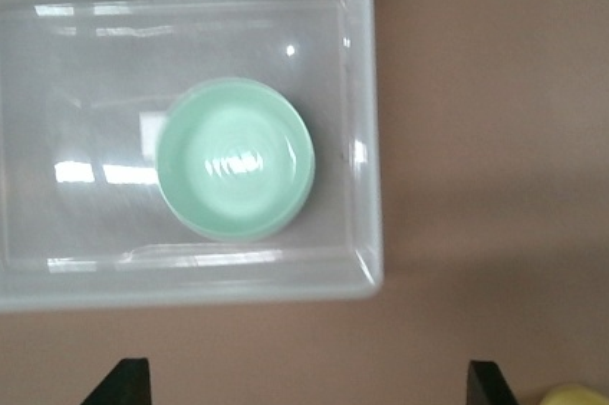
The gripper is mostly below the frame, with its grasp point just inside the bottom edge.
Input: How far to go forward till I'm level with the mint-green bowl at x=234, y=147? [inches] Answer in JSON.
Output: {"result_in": 12.0}
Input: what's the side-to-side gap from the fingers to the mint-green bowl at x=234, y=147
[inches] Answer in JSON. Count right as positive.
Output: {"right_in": -3.2}
